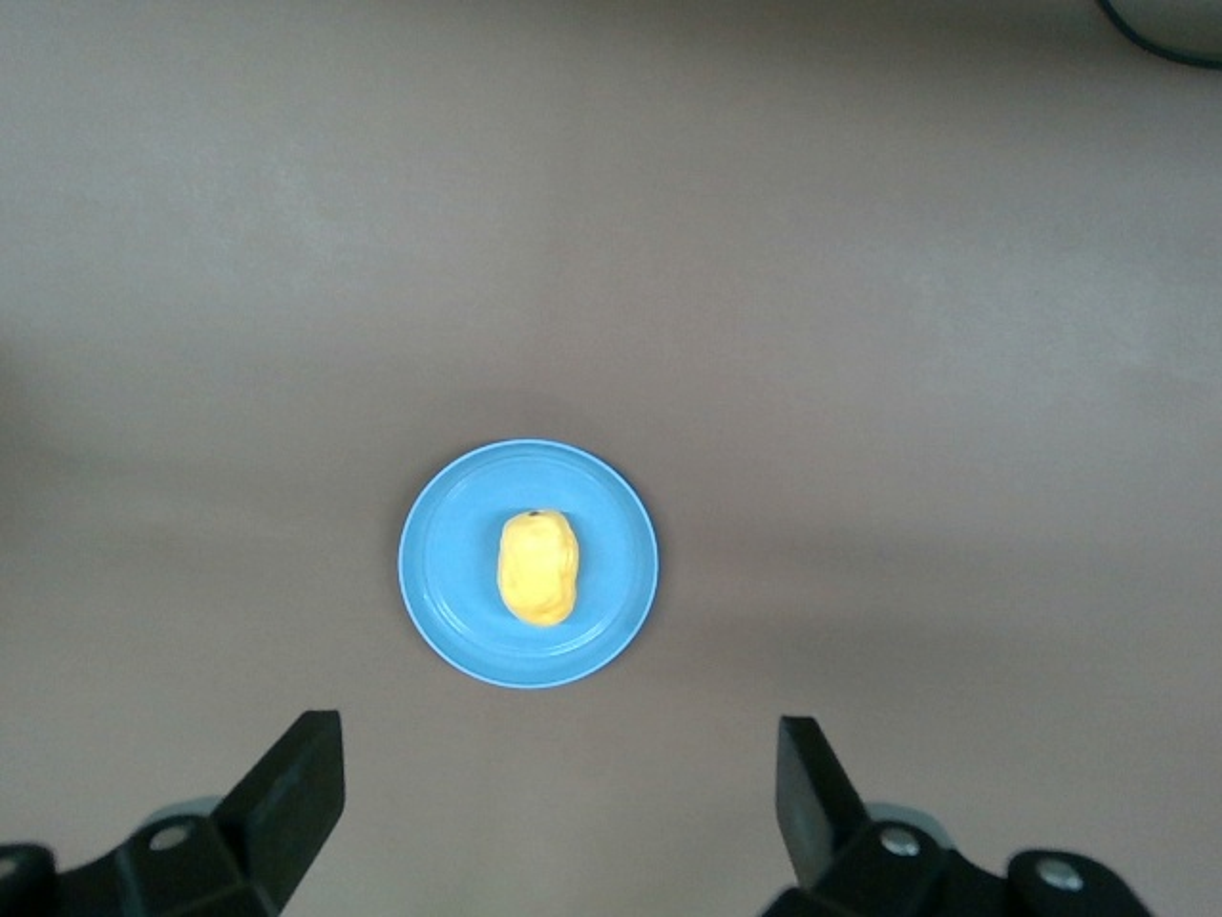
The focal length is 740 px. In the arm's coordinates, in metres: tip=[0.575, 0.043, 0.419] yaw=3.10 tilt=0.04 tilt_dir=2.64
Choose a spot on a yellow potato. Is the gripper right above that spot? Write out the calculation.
Yellow potato: at (537, 568)
Going straight down, the gripper lands at: (578, 468)
Error right in the picture ≈ -0.031 m
Error up in the picture ≈ -0.066 m
Picture right, in the arm's axes = (cos(yaw), sin(yaw)) = (cos(3.10), sin(3.10)) = (-0.999, 0.042)
Picture up, in the arm's axes = (-sin(yaw), cos(yaw)) = (-0.042, -0.999)
Move = error right * picture right + error up * picture up = -0.031 * (-0.999, 0.042) + (-0.066) * (-0.042, -0.999) = (0.034, 0.065) m
Goal = tip + move = (0.575, 0.043) + (0.034, 0.065) = (0.609, 0.108) m
Length of the move = sqrt(0.034^2 + 0.065^2) = 0.073 m
Lined up (within 0.02 m)? 0.073 >= 0.02, so no
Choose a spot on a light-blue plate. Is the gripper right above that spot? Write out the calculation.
Light-blue plate: at (506, 478)
Going straight down, the gripper lands at: (578, 468)
Error right in the picture ≈ -0.056 m
Error up in the picture ≈ -0.007 m
Picture right, in the arm's axes = (cos(yaw), sin(yaw)) = (cos(3.10), sin(3.10)) = (-0.999, 0.042)
Picture up, in the arm's axes = (-sin(yaw), cos(yaw)) = (-0.042, -0.999)
Move = error right * picture right + error up * picture up = -0.056 * (-0.999, 0.042) + (-0.007) * (-0.042, -0.999) = (0.056, 0.005) m
Goal = tip + move = (0.575, 0.043) + (0.056, 0.005) = (0.631, 0.048) m
Length of the move = sqrt(0.056^2 + 0.005^2) = 0.056 m
Lined up (within 0.02 m)? 0.056 >= 0.02, so no
